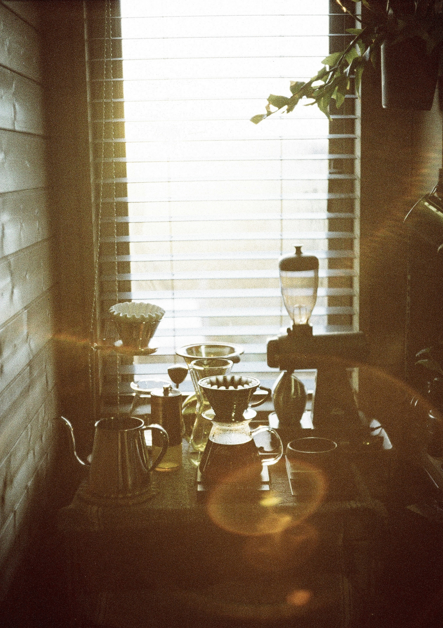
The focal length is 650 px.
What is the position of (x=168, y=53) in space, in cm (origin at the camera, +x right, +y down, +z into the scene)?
(-17, -85, 212)

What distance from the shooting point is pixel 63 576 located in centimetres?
159

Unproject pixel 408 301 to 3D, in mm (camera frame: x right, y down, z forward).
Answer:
(562, -39, 1954)

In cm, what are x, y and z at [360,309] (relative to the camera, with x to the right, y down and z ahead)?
(47, -1, 218)

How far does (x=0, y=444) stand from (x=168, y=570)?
1.73 ft

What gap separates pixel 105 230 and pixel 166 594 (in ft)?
3.87

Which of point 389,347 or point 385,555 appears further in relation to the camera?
point 389,347

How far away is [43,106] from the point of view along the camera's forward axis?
1993mm

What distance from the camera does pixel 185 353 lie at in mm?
1876

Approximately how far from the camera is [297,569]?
1.60 metres

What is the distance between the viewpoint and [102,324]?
2.24 meters

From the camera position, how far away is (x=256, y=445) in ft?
5.71

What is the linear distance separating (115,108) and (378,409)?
4.40 ft

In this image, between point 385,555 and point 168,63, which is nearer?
point 385,555

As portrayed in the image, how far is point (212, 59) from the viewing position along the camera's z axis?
2123 mm

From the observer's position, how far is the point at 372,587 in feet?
5.26

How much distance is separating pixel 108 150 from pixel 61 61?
0.30 metres

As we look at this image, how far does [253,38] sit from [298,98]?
0.52 metres

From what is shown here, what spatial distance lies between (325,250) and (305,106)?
19.9 inches

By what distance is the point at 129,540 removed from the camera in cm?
159

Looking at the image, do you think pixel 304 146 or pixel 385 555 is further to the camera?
pixel 304 146
